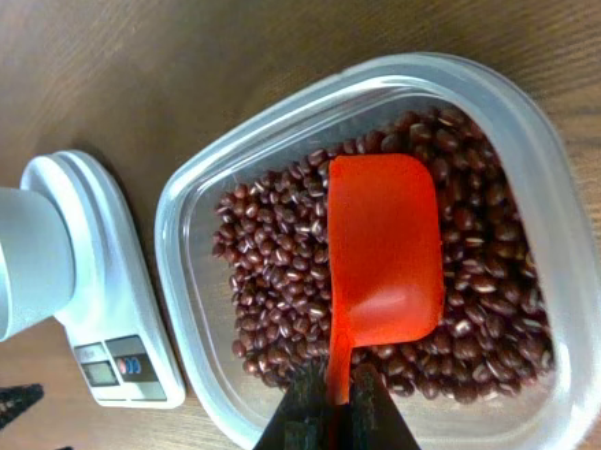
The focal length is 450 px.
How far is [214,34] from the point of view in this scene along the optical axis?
10.44 inches

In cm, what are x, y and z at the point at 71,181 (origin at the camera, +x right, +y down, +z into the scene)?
(-16.7, -3.2, 34.5)

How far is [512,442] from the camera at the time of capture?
0.345 ft

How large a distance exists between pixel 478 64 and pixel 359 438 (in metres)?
0.145

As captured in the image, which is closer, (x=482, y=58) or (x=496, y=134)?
(x=496, y=134)

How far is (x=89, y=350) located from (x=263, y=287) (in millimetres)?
294

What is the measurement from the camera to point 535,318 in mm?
120

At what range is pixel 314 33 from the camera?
0.703 ft

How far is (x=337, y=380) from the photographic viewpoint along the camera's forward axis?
0.082 meters

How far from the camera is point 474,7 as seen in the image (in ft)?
0.525

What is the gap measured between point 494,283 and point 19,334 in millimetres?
684

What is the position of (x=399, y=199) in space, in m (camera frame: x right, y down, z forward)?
(0.028, -0.007, 0.121)

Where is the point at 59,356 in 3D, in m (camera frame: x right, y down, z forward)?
(-0.277, 0.153, 0.545)

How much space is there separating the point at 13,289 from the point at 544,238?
33.6 centimetres

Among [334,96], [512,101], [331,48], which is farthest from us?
[331,48]

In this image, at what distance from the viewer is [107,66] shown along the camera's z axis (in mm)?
358

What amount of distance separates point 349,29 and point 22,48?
1.356 feet

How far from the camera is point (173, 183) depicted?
179mm

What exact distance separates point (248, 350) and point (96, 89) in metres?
0.281

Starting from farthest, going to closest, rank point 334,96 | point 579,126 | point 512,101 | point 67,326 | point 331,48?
point 67,326 > point 331,48 > point 579,126 > point 334,96 > point 512,101

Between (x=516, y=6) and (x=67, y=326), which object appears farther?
(x=67, y=326)

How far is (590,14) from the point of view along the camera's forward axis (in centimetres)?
13.5

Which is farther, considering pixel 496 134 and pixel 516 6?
pixel 516 6
